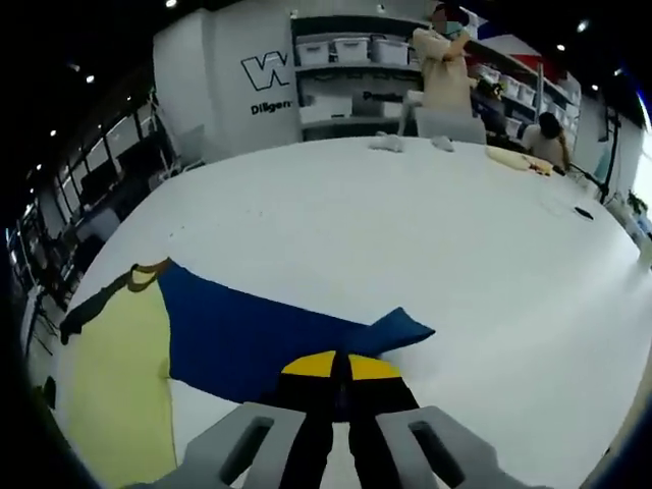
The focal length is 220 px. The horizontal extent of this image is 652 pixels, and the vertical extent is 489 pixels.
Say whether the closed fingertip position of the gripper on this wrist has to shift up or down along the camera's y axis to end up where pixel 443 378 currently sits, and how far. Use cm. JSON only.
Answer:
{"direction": "down", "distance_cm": 6.0}

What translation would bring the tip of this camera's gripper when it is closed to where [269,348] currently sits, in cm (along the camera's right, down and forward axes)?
(-8.0, 3.8, 6.6)

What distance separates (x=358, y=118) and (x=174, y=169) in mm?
2002

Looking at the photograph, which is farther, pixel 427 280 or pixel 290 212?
pixel 290 212

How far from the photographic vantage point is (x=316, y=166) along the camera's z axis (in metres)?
0.57

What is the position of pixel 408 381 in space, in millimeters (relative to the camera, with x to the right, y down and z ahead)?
(63, 115, 165)

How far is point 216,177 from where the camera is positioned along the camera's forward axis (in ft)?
2.06

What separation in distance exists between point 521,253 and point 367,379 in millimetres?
352

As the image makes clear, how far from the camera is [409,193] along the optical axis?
41.6 cm

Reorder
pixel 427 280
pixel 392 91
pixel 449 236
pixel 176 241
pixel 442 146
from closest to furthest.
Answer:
pixel 427 280 < pixel 449 236 < pixel 176 241 < pixel 442 146 < pixel 392 91

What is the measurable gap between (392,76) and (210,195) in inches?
97.65

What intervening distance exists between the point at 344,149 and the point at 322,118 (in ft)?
4.26

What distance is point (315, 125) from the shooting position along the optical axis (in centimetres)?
162.3

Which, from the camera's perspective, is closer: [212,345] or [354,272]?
[212,345]

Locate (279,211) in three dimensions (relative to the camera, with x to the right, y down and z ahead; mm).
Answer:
(-112, -84, 395)

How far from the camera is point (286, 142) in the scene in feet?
7.25

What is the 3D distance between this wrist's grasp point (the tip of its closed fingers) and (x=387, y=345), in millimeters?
29

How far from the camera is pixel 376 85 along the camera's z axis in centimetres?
186.1

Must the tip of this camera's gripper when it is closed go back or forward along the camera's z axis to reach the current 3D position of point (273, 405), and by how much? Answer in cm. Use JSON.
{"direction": "back", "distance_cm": 6.8}

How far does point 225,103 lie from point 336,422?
9.101 feet

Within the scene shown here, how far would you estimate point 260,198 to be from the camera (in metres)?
0.45

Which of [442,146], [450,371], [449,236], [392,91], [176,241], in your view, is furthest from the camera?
[392,91]

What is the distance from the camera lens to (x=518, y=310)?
0.20 m

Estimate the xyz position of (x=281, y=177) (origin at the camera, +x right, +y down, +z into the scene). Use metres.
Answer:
(-0.149, -0.204, 0.528)

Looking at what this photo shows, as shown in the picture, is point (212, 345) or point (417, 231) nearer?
point (212, 345)

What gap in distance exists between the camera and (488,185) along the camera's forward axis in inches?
17.69

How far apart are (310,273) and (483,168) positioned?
0.66 meters
